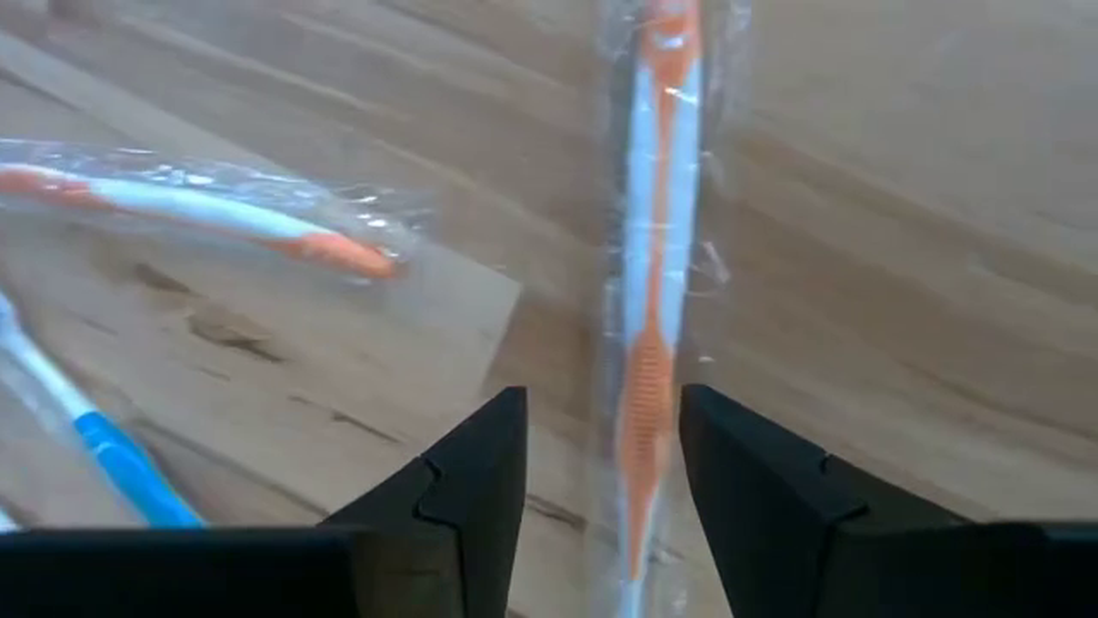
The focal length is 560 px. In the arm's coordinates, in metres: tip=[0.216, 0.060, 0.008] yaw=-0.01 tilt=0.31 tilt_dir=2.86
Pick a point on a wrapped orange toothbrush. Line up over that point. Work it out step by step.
Wrapped orange toothbrush: pixel (649, 327)
Spot straight below the gripper: (630, 370)
Error right in the picture ~ 0.004 m
Error up in the picture ~ 0.011 m
Picture right, in the arm's axes = (cos(yaw), sin(yaw)) = (cos(-0.01), sin(-0.01)) = (1.000, -0.010)
Picture up, in the arm's axes = (-sin(yaw), cos(yaw)) = (0.010, 1.000)
Move = error right * picture right + error up * picture up = 0.004 * (1.000, -0.010) + 0.011 * (0.010, 1.000) = (0.004, 0.011) m
Target = tip + move = (0.216, 0.060) + (0.004, 0.011) = (0.220, 0.071) m
Length of the move = sqrt(0.004**2 + 0.011**2) = 0.012 m
Lined up to begin with (within 0.02 m)? 0.012 < 0.02, so yes
